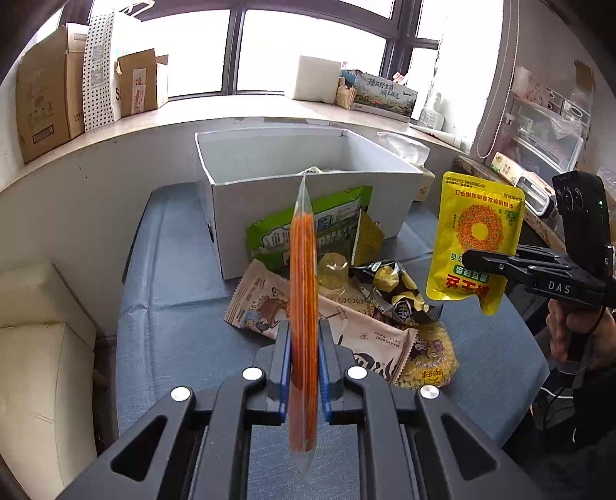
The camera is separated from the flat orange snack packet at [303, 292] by 4 inches.
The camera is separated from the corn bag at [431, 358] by 8 inches.
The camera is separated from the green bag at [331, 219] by 10 inches.
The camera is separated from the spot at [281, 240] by 9 inches.
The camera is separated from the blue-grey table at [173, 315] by 9 inches.
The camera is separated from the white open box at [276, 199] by 9 inches.
